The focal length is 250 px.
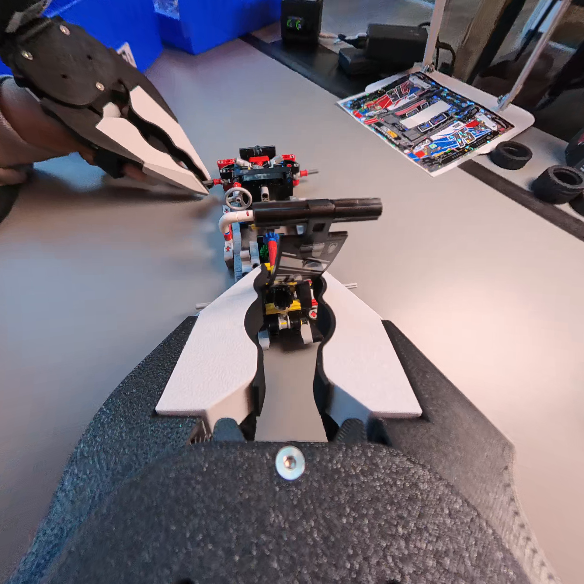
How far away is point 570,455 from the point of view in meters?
0.166

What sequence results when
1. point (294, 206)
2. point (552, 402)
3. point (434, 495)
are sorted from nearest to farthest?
point (434, 495)
point (294, 206)
point (552, 402)

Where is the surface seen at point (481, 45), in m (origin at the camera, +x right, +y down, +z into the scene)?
(1.327, -1.723, 1.715)

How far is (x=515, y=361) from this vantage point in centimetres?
19.7

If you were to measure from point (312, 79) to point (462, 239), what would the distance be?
0.386 m

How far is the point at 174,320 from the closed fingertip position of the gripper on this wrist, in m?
0.122

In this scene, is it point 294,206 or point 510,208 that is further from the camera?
point 510,208

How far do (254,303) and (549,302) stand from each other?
278 mm

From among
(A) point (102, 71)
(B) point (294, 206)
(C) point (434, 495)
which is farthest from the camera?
(A) point (102, 71)

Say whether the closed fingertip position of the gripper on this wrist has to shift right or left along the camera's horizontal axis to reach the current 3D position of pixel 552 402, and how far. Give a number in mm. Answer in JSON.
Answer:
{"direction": "right", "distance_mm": 194}

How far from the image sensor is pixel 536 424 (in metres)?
0.176

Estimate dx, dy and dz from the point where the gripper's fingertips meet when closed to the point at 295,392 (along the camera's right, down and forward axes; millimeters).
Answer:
(2, 90, 30)

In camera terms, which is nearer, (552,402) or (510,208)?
(552,402)

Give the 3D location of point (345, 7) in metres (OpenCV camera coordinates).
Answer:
(0.594, -3.167, 2.724)

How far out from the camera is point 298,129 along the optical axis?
0.350 meters

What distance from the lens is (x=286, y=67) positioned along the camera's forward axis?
0.445 m

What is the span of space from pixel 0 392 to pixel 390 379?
0.883 feet

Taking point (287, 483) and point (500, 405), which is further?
point (500, 405)

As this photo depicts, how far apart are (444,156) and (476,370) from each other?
28.1 cm

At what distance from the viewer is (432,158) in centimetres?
32.3

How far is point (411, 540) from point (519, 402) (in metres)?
0.210

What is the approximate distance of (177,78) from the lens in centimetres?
41.9

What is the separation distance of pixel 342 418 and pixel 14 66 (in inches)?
12.40

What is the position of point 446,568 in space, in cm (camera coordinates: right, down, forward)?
(2.4, 4.3, 3.8)

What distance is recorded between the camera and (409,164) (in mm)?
317

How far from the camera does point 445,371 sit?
19.2cm

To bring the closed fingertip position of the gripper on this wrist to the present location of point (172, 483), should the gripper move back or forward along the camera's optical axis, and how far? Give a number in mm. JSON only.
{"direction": "back", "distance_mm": 106}
